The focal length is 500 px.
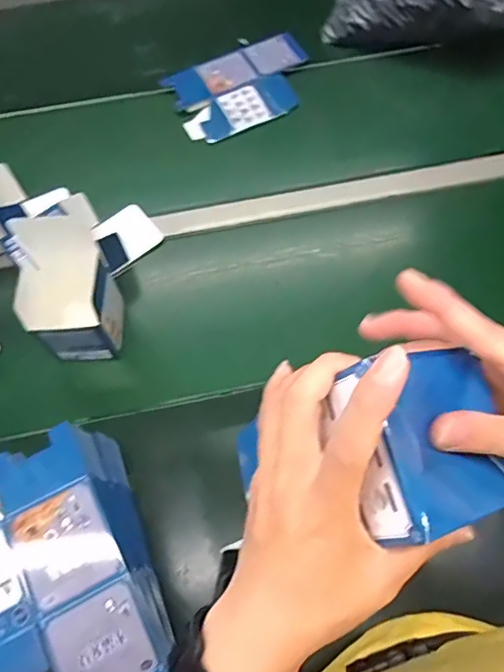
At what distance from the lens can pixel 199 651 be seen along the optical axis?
0.234 m

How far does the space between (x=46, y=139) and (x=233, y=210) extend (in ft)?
1.285

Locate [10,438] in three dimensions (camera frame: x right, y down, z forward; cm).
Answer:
(-28.5, 12.2, 59.6)

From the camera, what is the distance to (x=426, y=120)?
2.869 ft

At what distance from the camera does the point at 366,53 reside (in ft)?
2.807

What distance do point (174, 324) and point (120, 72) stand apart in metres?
0.469

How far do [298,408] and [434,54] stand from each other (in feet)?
2.713

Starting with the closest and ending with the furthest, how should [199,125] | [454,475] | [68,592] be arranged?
[454,475] → [68,592] → [199,125]

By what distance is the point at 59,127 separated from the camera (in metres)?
0.868

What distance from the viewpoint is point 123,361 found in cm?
68.8

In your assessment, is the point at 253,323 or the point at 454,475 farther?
the point at 253,323

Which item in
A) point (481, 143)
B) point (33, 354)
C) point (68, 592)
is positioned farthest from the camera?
point (481, 143)

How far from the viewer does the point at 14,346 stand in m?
0.653

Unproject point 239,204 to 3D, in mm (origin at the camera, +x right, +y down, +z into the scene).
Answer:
(-19, -196, 748)

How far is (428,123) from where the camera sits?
2.871ft

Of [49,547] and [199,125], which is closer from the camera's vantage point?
[49,547]

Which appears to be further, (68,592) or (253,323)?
(253,323)

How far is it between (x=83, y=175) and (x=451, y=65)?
2.174 feet

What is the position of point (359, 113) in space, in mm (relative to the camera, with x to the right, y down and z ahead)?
(183, -379, 859)

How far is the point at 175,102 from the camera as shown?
2.629 feet

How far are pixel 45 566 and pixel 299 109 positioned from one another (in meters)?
0.737

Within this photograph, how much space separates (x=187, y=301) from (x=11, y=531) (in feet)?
1.212

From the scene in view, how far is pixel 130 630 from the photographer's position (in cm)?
41.0
